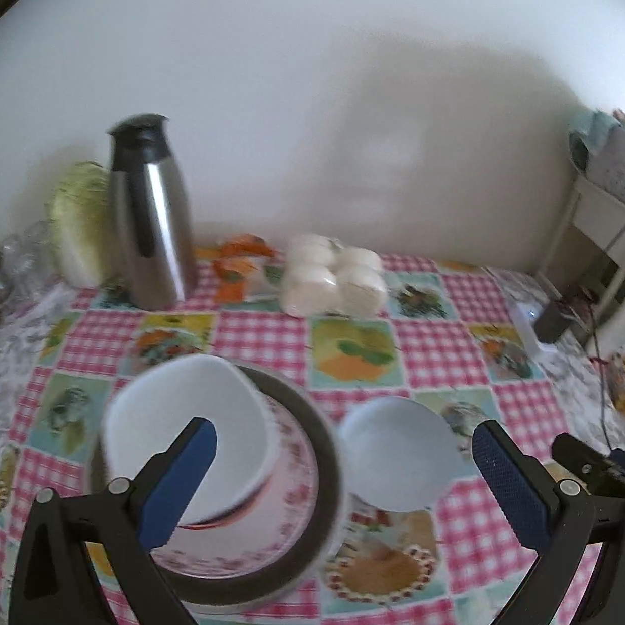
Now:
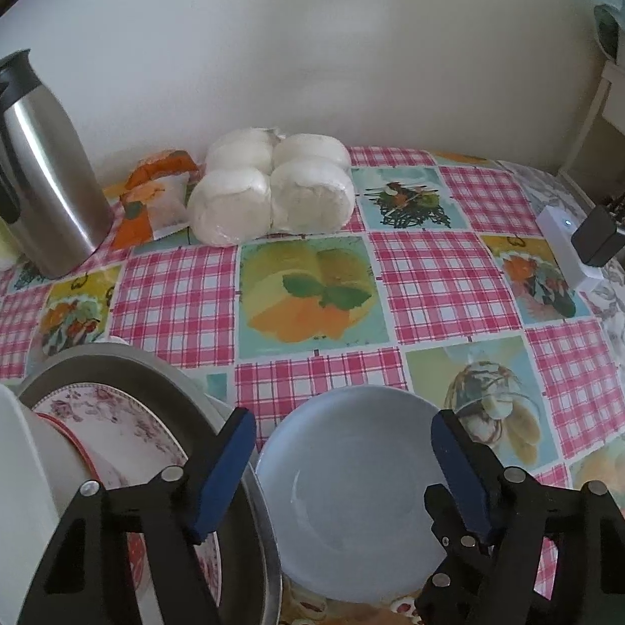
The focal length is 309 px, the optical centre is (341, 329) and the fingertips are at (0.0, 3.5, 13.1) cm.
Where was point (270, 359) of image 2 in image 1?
[331, 389]
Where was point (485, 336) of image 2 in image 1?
[465, 387]
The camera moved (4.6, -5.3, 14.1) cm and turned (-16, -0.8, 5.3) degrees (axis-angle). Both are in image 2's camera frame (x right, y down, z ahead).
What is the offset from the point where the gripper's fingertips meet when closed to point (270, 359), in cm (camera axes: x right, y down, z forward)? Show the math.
Same point in image 1: (331, 389)
Lens distortion: small
Without the rotation = (331, 389) rotated by (16, 0.8, -5.3) degrees = (337, 302)
Shift in x = 337 - 270 = 67 px
Pixels from centre = 337 - 341 = -4 px
Depth = (focal length * move right - pixels from centre * move ahead) / shift = (309 * 4.6 - (-4) * 14.1) / 67 = (1421.4 - (-56.4)) / 67 = 1477.8 / 67 = 22.1 cm
Right of the camera = (x - centre x) * depth / focal length = (270 - 341) * 22.1 / 309 = -5.1 cm
Down from the camera = (y - centre y) * depth / focal length = (359 - 329) * 22.1 / 309 = 2.1 cm
From the fingertips = (right, down, depth) - fingertips = (-5.1, 2.1, 22.1) - (0.0, 3.5, 13.1) = (-5.1, -1.4, 9.0) cm
If I closed now, would that point be between the fingertips? no
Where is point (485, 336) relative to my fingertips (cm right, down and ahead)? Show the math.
Same point in image 1: (465, 387)
Lens distortion: too large to triangulate
Estimated depth ~ 24.2 cm
Right of the camera ~ 12.2 cm
Down from the camera ~ 0.5 cm
From the fingertips = (right, down, depth) - fingertips = (12.2, 0.5, 24.2) - (0.0, 3.5, 13.1) = (12.2, -3.0, 11.1) cm
If I closed now, would that point be between the fingertips? no
